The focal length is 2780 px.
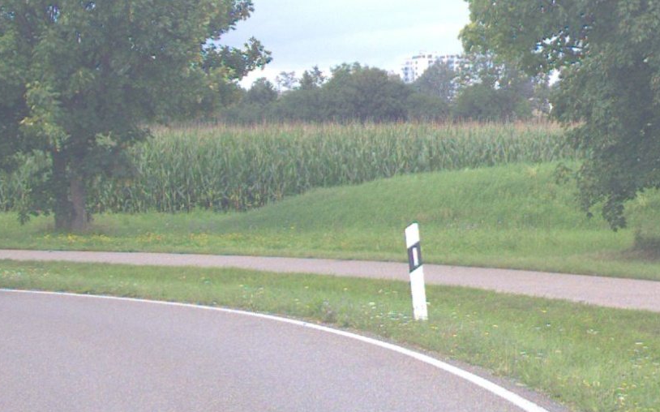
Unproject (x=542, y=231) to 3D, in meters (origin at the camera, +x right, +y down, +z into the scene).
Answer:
(3.89, 0.46, 50.77)

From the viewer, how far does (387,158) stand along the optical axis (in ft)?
246

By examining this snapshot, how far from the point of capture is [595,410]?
1730 centimetres

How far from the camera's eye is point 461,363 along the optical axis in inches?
852

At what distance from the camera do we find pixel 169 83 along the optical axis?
57.3 m

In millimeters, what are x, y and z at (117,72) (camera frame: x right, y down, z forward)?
(-4283, -2680, 56362)

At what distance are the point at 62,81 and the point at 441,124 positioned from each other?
23.7 metres

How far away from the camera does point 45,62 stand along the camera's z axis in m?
56.3

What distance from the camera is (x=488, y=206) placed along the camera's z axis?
191 ft

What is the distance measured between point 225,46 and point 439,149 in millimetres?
18986

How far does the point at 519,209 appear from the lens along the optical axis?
189ft

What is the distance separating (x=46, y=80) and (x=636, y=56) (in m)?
20.5

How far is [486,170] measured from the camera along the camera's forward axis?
6165cm

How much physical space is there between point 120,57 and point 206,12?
15.5ft

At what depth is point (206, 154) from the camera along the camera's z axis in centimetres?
7729

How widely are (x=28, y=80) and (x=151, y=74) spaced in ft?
8.21

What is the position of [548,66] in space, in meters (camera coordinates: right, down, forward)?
(3.45, -2.19, 43.80)

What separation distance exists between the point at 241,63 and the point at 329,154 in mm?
19254
